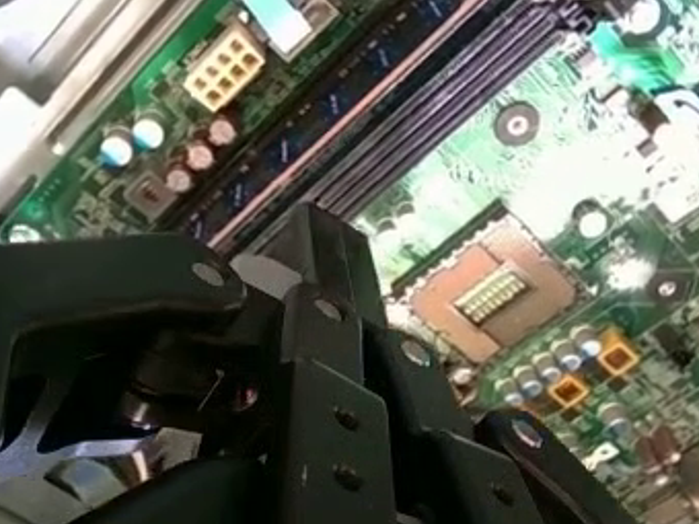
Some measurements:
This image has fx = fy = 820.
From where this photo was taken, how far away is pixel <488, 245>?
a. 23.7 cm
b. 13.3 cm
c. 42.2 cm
a. 23.7 cm
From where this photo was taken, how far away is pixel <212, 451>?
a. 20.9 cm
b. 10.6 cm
b. 10.6 cm
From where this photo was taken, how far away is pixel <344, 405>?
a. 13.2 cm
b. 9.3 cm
b. 9.3 cm
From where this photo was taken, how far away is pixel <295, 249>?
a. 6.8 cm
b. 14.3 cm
b. 14.3 cm
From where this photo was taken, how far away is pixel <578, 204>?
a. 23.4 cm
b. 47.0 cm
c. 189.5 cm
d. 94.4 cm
a. 23.4 cm
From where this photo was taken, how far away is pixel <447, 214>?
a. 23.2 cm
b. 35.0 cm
a. 23.2 cm
